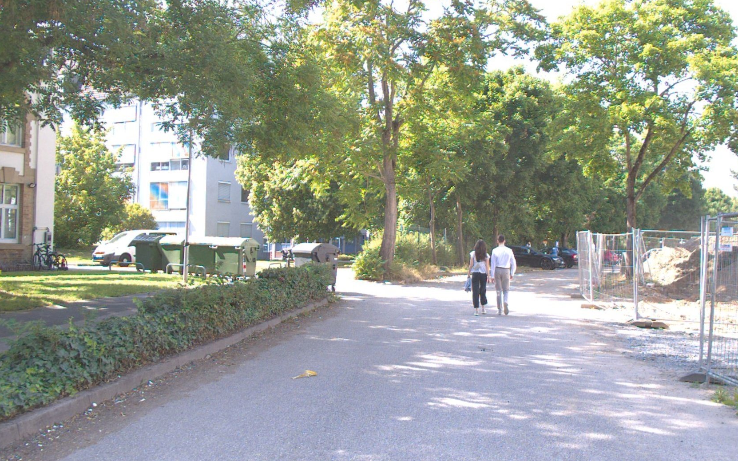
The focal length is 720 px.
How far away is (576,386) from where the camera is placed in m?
8.18

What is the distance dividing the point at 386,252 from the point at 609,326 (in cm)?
1329

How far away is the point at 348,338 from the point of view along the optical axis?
11.5 m

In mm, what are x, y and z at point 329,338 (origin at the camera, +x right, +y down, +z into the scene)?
(-632, 1628, 11404)

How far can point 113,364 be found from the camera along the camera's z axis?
6.87 m

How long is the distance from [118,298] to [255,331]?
17.2 ft

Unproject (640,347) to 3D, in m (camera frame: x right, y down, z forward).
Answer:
(4.50, 1.85, 11.81)

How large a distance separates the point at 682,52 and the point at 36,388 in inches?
977

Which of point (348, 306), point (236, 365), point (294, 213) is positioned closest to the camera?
point (236, 365)

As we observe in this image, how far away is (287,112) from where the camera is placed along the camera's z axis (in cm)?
1257

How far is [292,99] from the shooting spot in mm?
12568

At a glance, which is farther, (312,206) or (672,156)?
(312,206)

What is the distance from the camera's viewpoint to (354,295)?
20.6 meters

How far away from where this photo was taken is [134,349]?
7333 mm

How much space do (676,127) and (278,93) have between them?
60.5 ft

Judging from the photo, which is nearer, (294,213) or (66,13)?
(66,13)

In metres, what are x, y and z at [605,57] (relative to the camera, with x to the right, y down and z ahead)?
(8.50, -5.94, 25.60)

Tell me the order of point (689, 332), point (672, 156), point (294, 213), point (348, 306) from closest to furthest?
point (689, 332), point (348, 306), point (672, 156), point (294, 213)

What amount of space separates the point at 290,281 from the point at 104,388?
760cm

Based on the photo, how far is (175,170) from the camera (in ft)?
190

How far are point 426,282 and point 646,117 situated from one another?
9537mm

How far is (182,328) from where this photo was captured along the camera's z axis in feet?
28.7

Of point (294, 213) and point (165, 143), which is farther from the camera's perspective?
point (165, 143)
